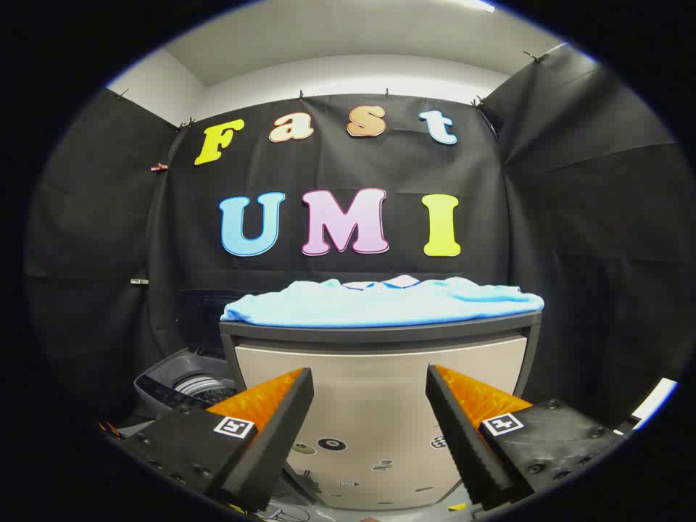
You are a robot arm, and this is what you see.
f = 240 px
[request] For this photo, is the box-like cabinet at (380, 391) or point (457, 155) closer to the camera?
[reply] box-like cabinet at (380, 391)
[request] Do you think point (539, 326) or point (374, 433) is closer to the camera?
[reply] point (539, 326)
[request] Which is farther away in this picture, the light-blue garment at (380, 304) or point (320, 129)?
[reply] point (320, 129)
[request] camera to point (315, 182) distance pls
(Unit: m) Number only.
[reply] 0.985
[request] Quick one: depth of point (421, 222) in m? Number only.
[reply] 0.929
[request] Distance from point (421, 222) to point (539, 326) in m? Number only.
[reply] 0.785
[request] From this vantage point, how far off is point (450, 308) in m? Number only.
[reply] 0.256
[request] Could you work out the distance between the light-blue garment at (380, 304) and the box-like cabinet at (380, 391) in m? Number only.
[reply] 0.128
